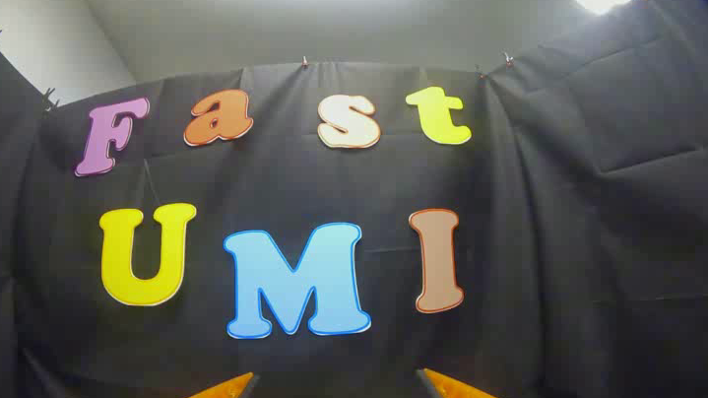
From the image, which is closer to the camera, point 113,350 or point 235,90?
point 113,350

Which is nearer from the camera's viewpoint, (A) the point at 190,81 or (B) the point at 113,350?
(B) the point at 113,350

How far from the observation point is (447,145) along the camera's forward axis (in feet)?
2.027

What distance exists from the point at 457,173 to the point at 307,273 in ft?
1.158

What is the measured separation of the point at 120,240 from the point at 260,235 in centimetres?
28.2

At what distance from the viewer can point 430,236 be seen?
56.4 cm

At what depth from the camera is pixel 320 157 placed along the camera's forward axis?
58.0 cm

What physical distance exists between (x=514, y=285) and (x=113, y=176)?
84.0 cm

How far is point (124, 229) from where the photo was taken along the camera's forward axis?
0.498 meters

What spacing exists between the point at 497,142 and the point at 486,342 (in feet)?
1.510

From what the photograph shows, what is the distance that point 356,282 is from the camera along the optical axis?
0.532 metres

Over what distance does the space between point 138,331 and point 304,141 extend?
1.674ft

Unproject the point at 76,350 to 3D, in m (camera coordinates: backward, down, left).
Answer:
(-0.397, 0.317, 0.567)

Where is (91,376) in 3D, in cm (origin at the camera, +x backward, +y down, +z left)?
(-38.3, 37.5, 53.1)

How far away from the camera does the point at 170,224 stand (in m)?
0.516

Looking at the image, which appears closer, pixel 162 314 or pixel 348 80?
pixel 162 314

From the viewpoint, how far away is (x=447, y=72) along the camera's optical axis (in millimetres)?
667

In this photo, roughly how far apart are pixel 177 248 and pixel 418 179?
18.08 inches

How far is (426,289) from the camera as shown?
21.28 inches

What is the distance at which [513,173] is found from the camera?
60.0 cm

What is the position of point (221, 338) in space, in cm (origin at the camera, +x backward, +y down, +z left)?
(-46.8, 26.5, 22.9)
